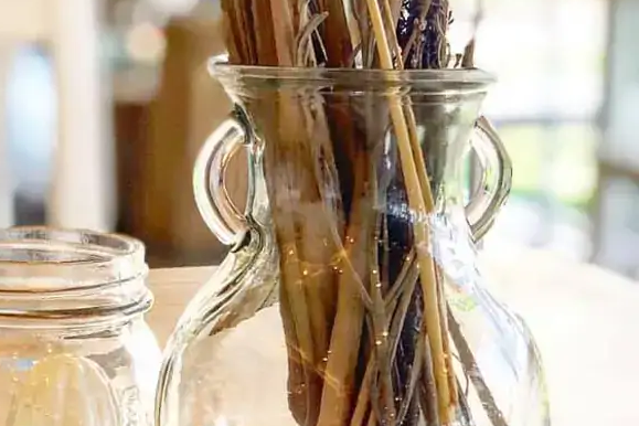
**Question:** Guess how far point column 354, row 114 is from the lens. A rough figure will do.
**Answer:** The depth of point column 354, row 114 is 61 cm.

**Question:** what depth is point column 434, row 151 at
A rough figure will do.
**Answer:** From the lens, point column 434, row 151 is about 62 cm away.

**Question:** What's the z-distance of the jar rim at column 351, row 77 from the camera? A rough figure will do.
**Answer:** The camera sees the jar rim at column 351, row 77 at a depth of 61 cm.

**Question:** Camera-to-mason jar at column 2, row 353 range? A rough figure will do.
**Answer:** From the viewpoint of this photo, the mason jar at column 2, row 353 is 70 cm away.

